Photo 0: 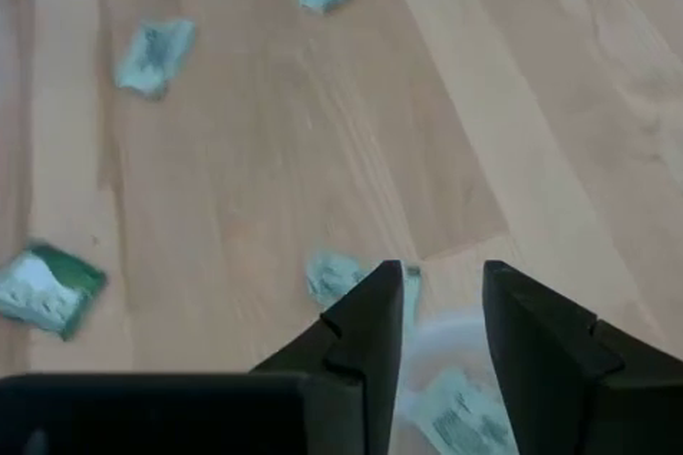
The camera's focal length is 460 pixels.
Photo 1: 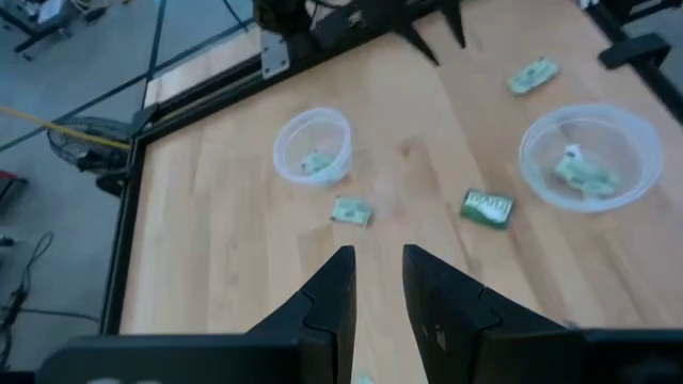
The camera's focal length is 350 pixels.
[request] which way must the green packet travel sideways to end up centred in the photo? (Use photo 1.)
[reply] Left.
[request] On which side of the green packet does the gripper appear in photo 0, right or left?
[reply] Right.
